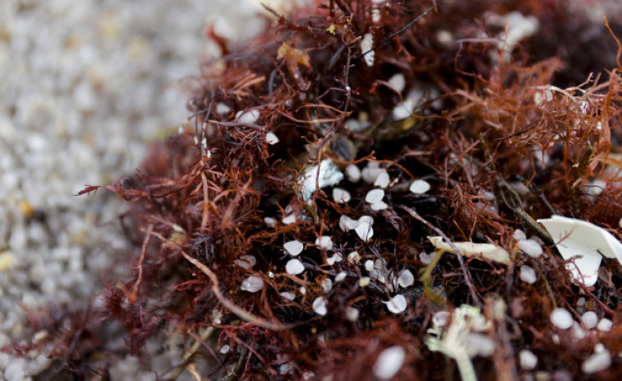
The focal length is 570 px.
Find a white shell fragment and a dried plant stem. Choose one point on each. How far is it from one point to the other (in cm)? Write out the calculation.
White shell fragment: at (473, 250), depth ≈ 9.4 cm
Dried plant stem: at (231, 304), depth ≈ 8.8 cm
Difference in the image plane ≈ 4.0 cm
Depth difference = 9.4 - 8.8 = 0.6 cm
Straight-line distance = √(difference in the image plane² + depth difference²) = √(4.0² + 0.6²) = 4.0 cm
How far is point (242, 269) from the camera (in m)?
0.097
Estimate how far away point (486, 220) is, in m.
0.097
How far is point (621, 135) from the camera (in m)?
0.124
